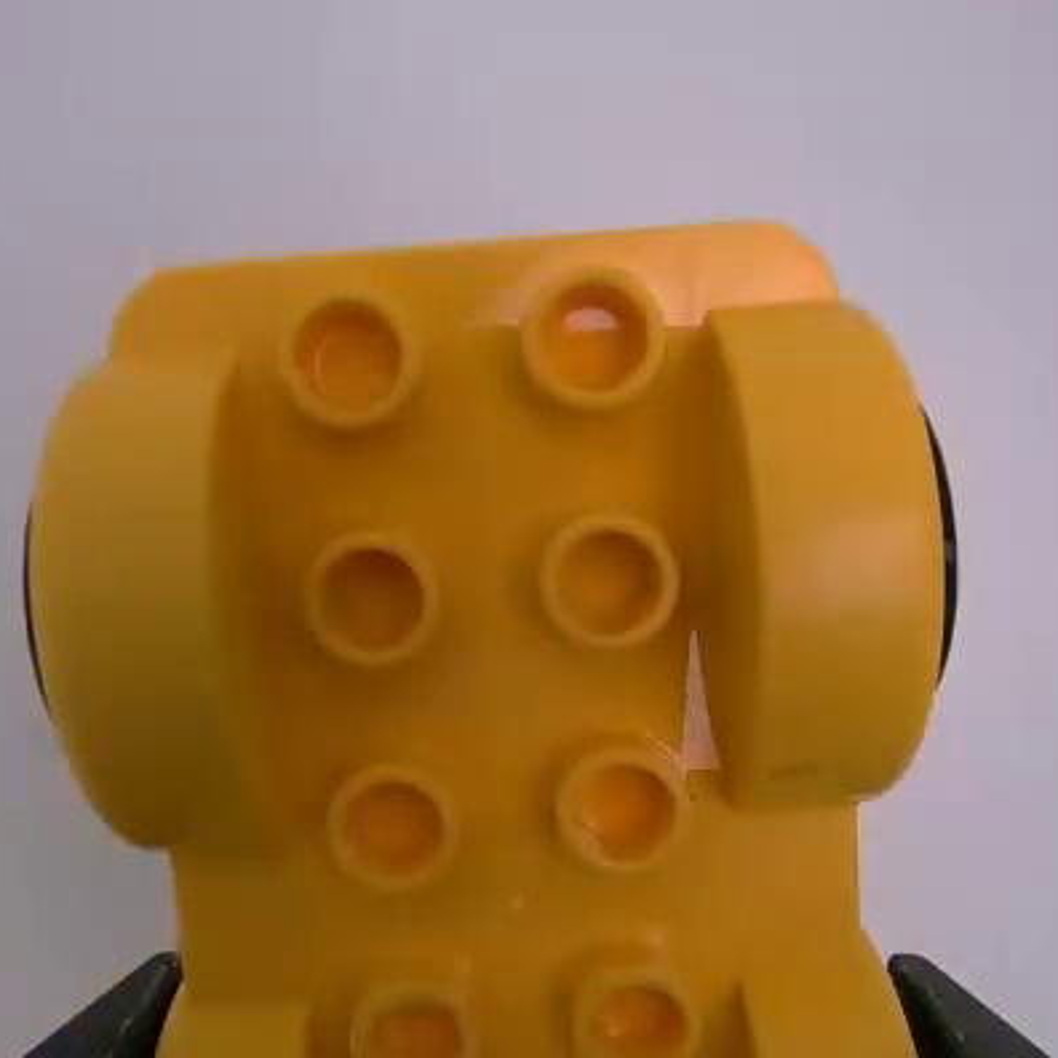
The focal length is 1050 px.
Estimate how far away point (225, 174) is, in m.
0.21
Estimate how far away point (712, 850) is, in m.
0.08
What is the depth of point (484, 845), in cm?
7.8
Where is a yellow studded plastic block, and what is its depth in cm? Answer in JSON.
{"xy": [399, 524], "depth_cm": 7.4}
